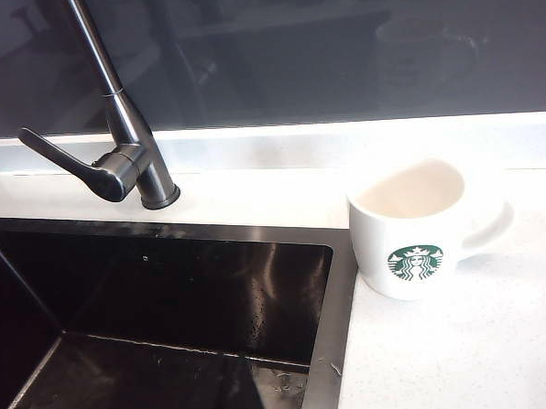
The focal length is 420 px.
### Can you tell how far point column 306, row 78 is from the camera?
Approx. 17.8 inches.

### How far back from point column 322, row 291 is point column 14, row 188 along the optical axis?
Approx. 7.7 inches.

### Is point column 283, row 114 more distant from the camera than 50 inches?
No.

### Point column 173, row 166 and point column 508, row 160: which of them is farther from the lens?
Point column 173, row 166.

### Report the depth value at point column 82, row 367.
Approx. 23.1 inches.

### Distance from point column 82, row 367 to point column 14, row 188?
Approx. 11.0 inches.

